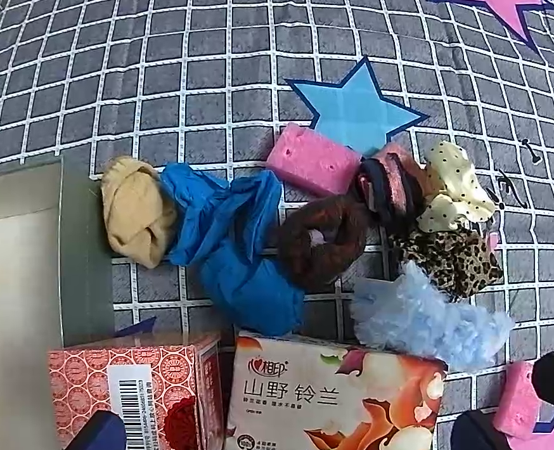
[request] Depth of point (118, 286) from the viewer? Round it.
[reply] It's about 13in away.
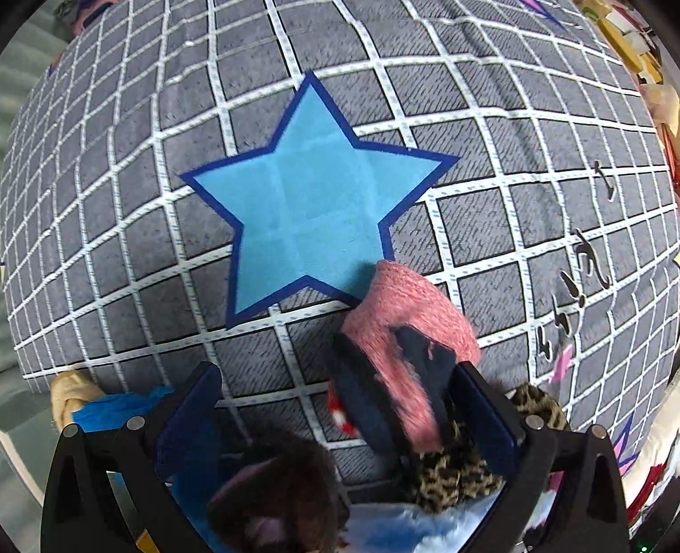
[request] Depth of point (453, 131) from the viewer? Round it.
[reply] It's about 5in away.
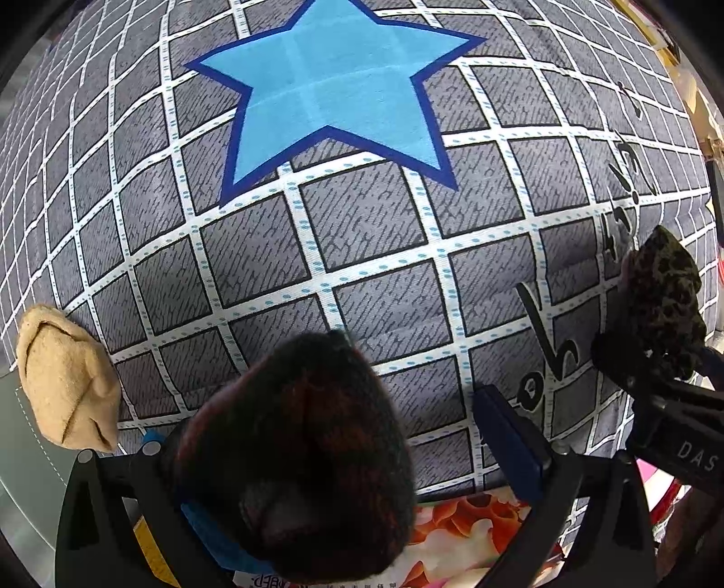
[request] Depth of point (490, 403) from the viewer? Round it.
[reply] It's about 3in away.
